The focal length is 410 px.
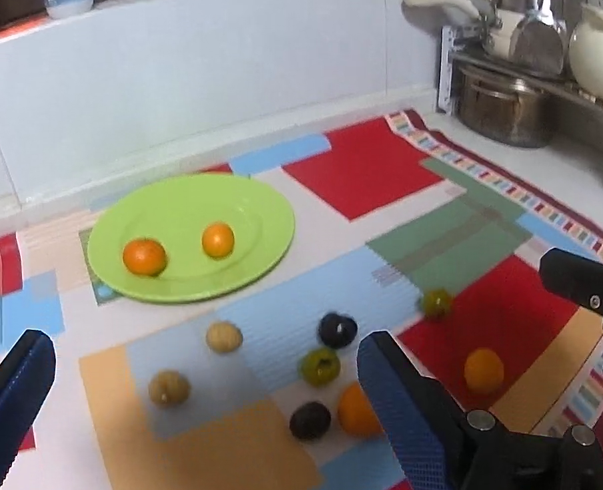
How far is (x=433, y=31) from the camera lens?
64.2cm

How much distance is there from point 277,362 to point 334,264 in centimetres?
12.5

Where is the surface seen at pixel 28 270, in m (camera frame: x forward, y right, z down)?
(0.377, -0.296, 0.032)

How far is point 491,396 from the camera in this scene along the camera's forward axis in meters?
0.275

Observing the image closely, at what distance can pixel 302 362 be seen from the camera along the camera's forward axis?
0.283m

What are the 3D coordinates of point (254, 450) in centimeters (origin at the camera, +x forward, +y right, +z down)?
(24.7, -2.5, 13.6)

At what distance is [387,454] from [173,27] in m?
0.471

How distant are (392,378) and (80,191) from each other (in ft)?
1.501

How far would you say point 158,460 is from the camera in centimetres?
23.4

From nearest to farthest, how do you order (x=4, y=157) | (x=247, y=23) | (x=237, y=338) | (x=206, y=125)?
1. (x=237, y=338)
2. (x=4, y=157)
3. (x=247, y=23)
4. (x=206, y=125)

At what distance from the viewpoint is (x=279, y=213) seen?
1.423ft

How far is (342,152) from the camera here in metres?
0.573

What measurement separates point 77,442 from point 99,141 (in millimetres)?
346

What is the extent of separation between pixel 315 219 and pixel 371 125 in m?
0.252

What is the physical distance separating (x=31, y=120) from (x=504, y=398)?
0.534 m

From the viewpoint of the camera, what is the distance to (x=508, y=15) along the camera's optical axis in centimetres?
52.3

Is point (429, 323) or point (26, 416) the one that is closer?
point (26, 416)

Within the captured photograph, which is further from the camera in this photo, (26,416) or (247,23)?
(247,23)

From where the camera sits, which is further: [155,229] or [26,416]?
[155,229]

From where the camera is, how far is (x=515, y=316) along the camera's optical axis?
0.336 metres

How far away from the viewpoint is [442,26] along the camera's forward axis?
65.0 cm

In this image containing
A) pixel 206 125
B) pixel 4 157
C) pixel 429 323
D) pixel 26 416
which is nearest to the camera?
pixel 26 416

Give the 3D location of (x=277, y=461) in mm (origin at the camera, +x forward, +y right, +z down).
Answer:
(241, -9, 140)
